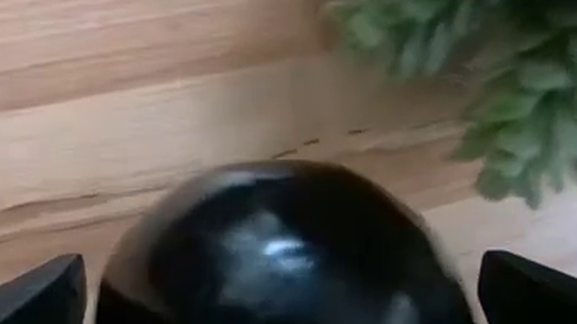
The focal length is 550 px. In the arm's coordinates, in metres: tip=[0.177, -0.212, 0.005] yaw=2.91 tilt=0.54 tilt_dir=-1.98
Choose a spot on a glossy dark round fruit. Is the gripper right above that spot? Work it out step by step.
Glossy dark round fruit: pixel (289, 323)
Going straight down, the gripper lands at: (293, 273)
Offset right in the picture ≈ -0.007 m
Offset up in the picture ≈ -0.007 m
Picture right, in the arm's axes = (cos(yaw), sin(yaw)) = (cos(2.91), sin(2.91)) = (-0.973, 0.230)
Picture up, in the arm's axes = (-sin(yaw), cos(yaw)) = (-0.230, -0.973)
Move = offset right * picture right + offset up * picture up = -0.007 * (-0.973, 0.230) + (-0.007) * (-0.230, -0.973) = (0.008, 0.005) m
Goal = tip + move = (0.177, -0.212) + (0.008, 0.005) = (0.185, -0.207) m
Length of the move = sqrt(0.008^2 + 0.005^2) = 0.009 m
Lined up (within 0.02 m)? 0.009 < 0.02, so yes
